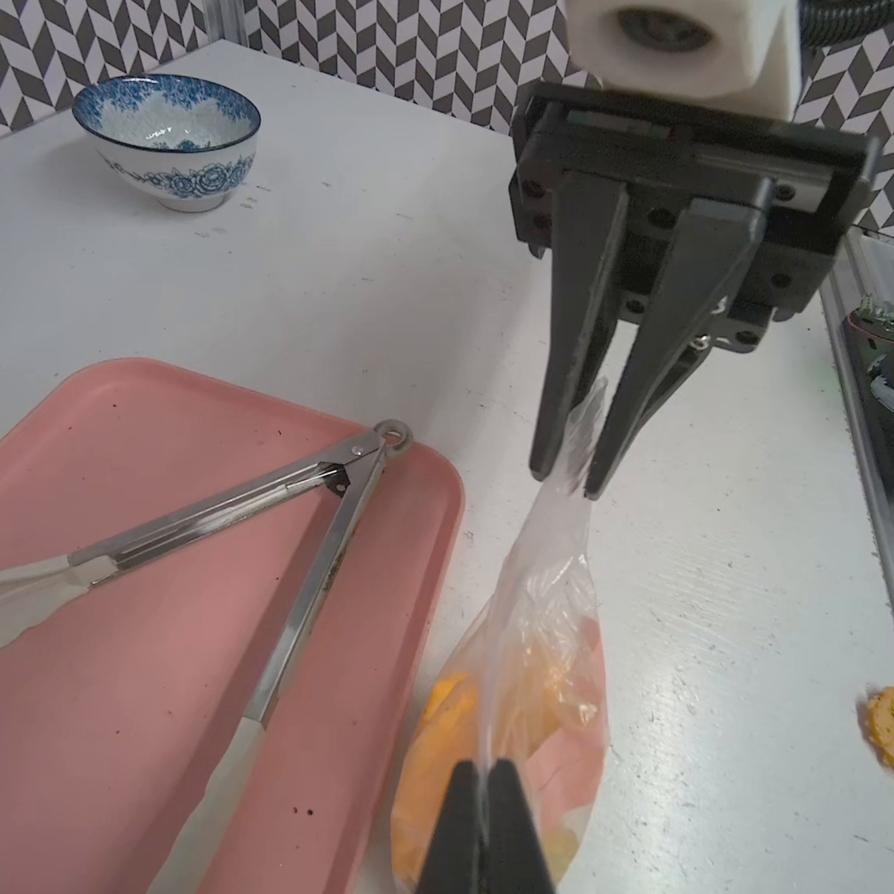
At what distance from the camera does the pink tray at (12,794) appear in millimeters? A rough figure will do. about 201 mm
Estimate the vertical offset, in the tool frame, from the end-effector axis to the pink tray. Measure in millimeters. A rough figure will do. 104 mm down
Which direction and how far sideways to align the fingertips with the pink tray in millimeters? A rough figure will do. 170 mm to the left
